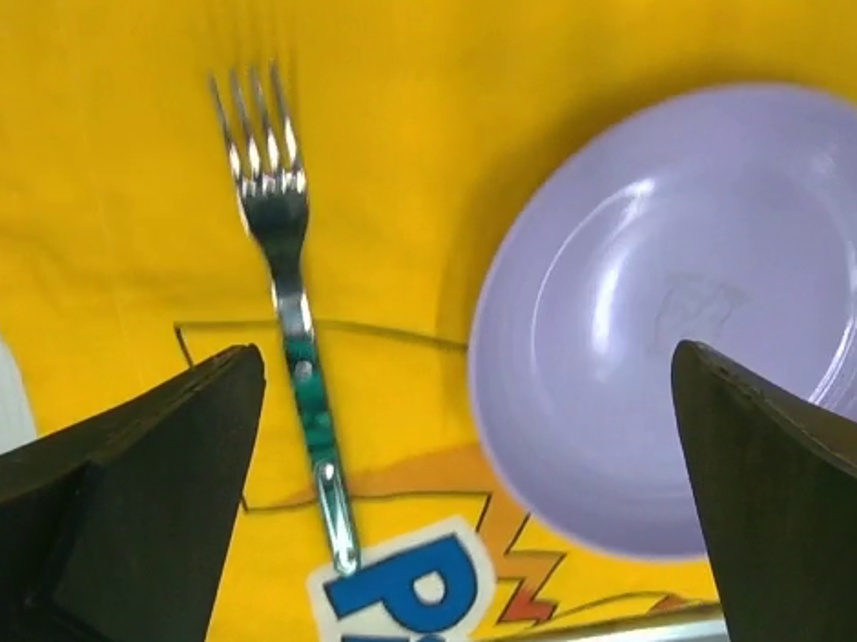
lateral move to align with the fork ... left: 6.8 centimetres
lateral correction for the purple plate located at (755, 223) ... right
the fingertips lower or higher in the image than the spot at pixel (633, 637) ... higher
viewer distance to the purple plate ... 28.1 centimetres
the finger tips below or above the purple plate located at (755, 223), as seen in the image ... below
